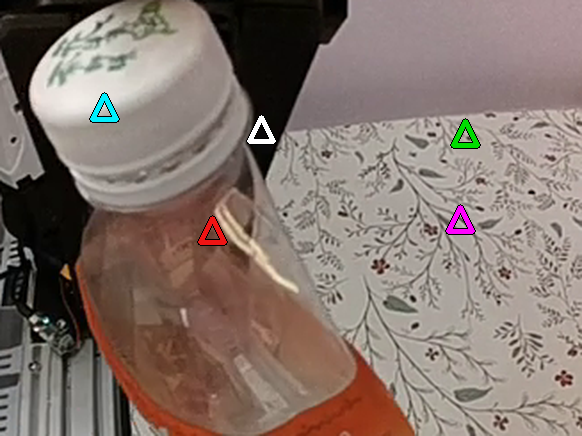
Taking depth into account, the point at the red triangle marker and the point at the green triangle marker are 27 inches apart.
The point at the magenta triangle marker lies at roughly 25 inches from the camera.
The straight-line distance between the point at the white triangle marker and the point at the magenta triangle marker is 20 inches.
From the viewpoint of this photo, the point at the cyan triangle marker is 3 inches away.
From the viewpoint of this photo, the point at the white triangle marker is 6 inches away.
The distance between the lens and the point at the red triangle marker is 4 inches.
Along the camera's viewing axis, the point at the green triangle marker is 29 inches out.
